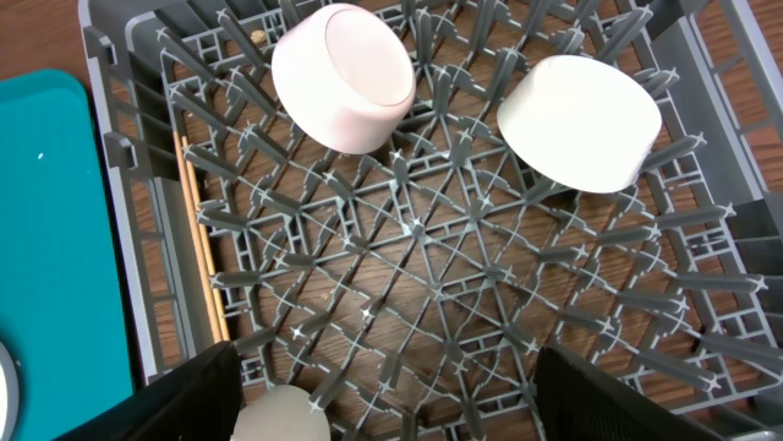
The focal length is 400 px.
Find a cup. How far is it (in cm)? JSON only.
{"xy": [283, 420], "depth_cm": 28.7}
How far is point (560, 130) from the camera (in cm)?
27.5
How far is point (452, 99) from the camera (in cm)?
39.3
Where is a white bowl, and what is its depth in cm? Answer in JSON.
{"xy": [581, 123], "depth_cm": 27.0}
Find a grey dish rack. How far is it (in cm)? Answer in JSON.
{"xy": [685, 308], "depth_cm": 26.5}
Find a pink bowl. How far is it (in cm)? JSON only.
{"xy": [344, 79], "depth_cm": 27.9}
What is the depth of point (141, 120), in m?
0.351
